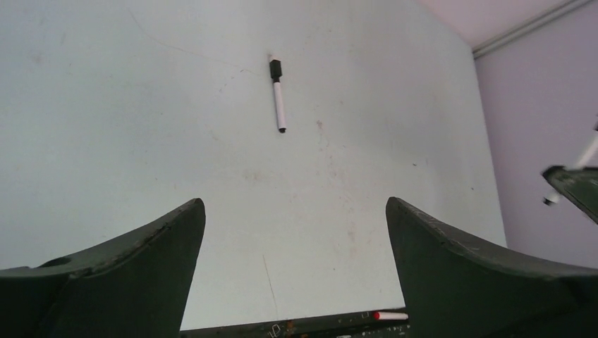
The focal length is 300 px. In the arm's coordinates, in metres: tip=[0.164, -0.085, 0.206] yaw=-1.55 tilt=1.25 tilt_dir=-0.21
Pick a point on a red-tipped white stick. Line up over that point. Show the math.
Red-tipped white stick: at (389, 315)
Going straight down, the gripper lands at: (183, 234)
Gap right in the picture ≈ 0.317 m
Gap up in the picture ≈ -0.107 m
Picture right, in the arm's axes = (cos(yaw), sin(yaw)) = (cos(-1.55), sin(-1.55)) = (0.021, -1.000)
Picture up, in the arm's axes = (-sin(yaw), cos(yaw)) = (1.000, 0.021)
Move = gap right * picture right + gap up * picture up = 0.317 * (0.021, -1.000) + (-0.107) * (1.000, 0.021) = (-0.100, -0.319) m
Target = tip + move = (0.164, -0.085) + (-0.100, -0.319) = (0.064, -0.404) m
Length of the move = sqrt((-0.100)^2 + (-0.319)^2) = 0.334 m
Lined up before the move (within 0.02 m)? 0.334 >= 0.02, so no
